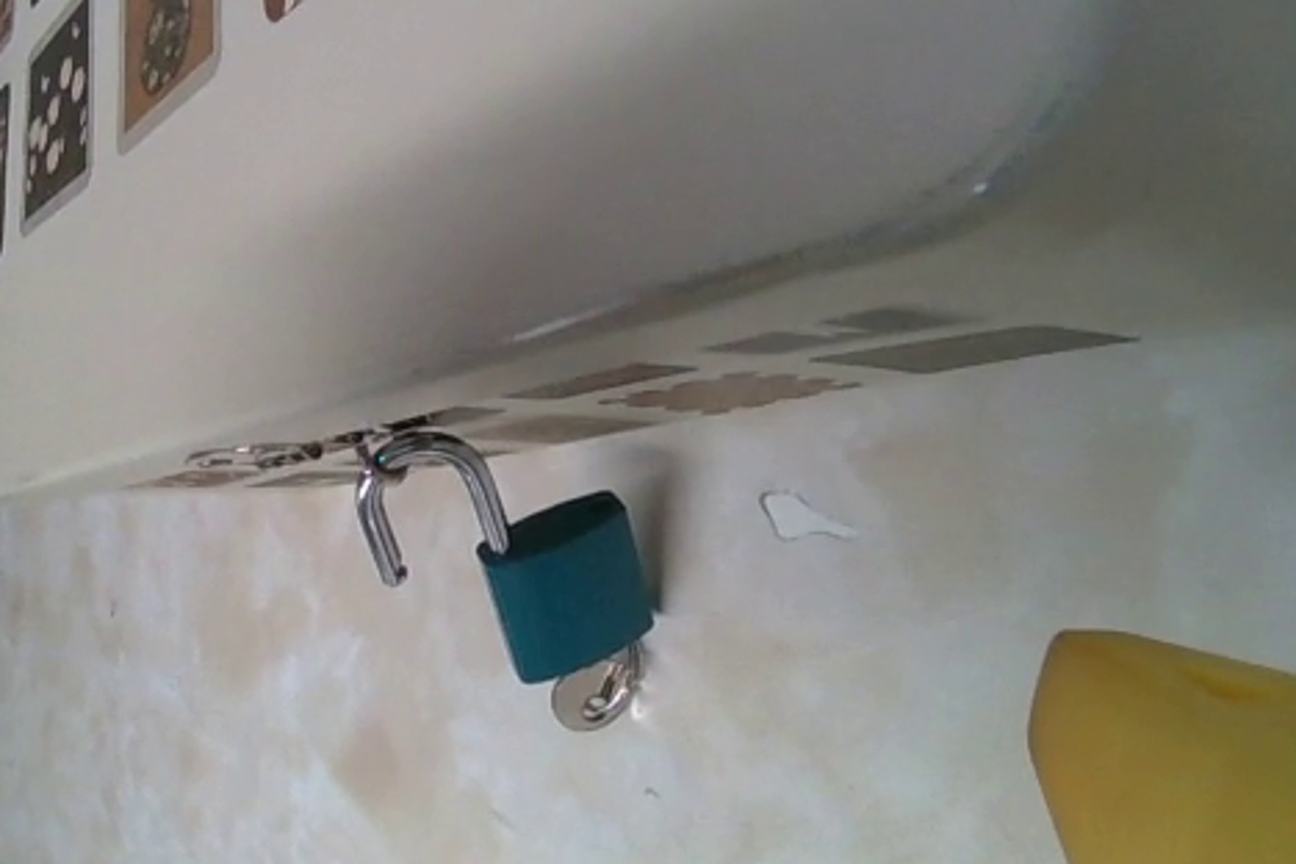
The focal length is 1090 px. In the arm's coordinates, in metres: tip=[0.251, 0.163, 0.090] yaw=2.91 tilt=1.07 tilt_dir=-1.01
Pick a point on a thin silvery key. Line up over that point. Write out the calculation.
Thin silvery key: pixel (602, 696)
Going straight down, the gripper lands at: (976, 627)
Offset right in the picture: about -0.069 m
Offset up in the picture: about -0.016 m
Picture right, in the arm's axes = (cos(yaw), sin(yaw)) = (cos(2.91), sin(2.91)) = (-0.973, 0.230)
Picture up, in the arm's axes = (-sin(yaw), cos(yaw)) = (-0.230, -0.973)
Move = offset right * picture right + offset up * picture up = -0.069 * (-0.973, 0.230) + (-0.016) * (-0.230, -0.973) = (0.071, 0.000) m
New position = tip + move = (0.251, 0.163) + (0.071, 0.000) = (0.322, 0.163) m
Length of the move = sqrt(0.071^2 + 0.000^2) = 0.071 m
Already lined up (within 0.02 m)? 0.071 >= 0.02, so no
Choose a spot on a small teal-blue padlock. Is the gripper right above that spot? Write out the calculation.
Small teal-blue padlock: pixel (566, 591)
Going straight down, the gripper lands at: (976, 627)
Offset right in the picture: about -0.054 m
Offset up in the picture: about 0.003 m
Picture right, in the arm's axes = (cos(yaw), sin(yaw)) = (cos(2.91), sin(2.91)) = (-0.973, 0.230)
Picture up, in the arm's axes = (-sin(yaw), cos(yaw)) = (-0.230, -0.973)
Move = offset right * picture right + offset up * picture up = -0.054 * (-0.973, 0.230) + 0.003 * (-0.230, -0.973) = (0.052, -0.015) m
New position = tip + move = (0.251, 0.163) + (0.052, -0.015) = (0.303, 0.148) m
Length of the move = sqrt(0.052^2 + (-0.015)^2) = 0.054 m
Lined up (within 0.02 m)? 0.054 >= 0.02, so no
